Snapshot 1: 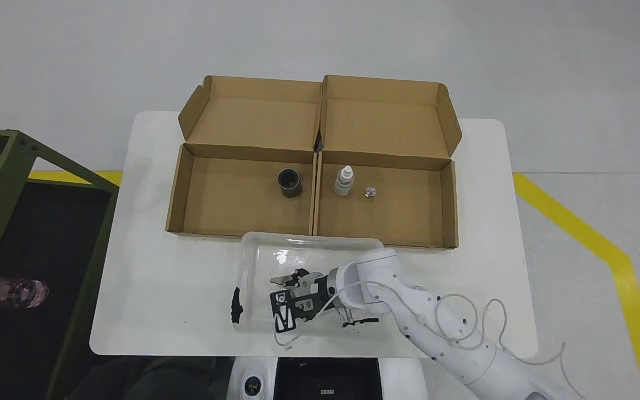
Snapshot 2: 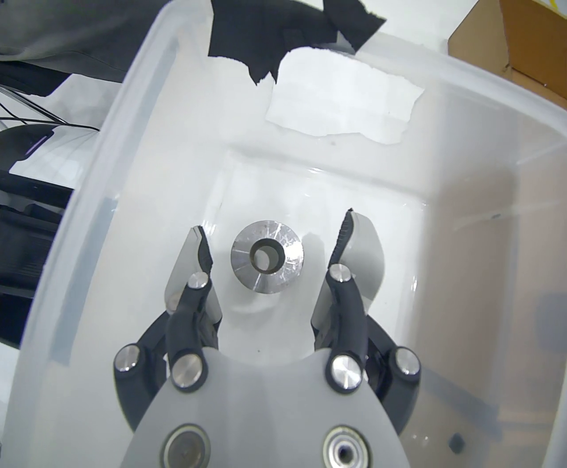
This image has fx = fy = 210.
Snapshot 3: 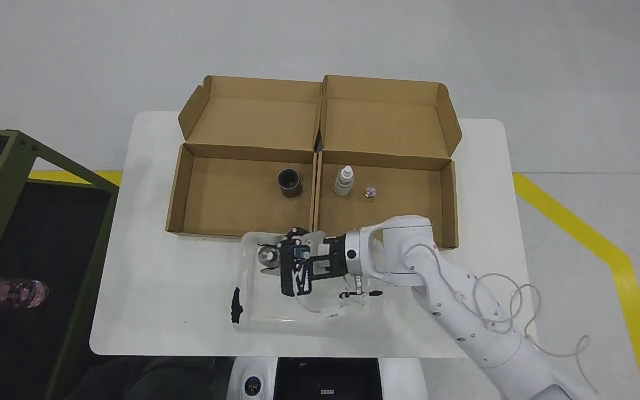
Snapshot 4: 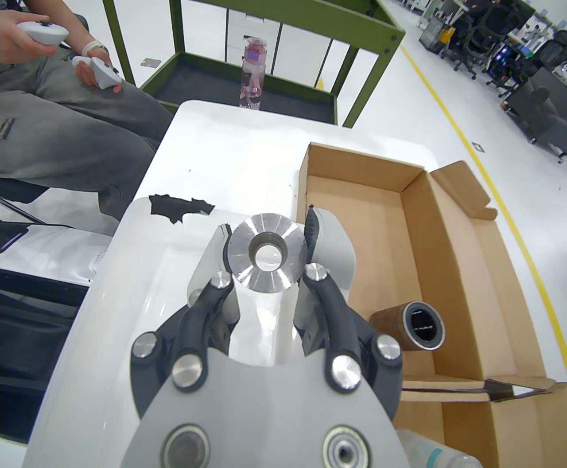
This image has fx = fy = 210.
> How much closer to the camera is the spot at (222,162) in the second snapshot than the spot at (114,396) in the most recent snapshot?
4.0 cm.
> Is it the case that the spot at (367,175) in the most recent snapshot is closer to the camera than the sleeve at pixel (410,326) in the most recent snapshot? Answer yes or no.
No.
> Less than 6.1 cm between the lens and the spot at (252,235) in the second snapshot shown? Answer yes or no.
No.
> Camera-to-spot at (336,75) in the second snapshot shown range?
9.3 cm.
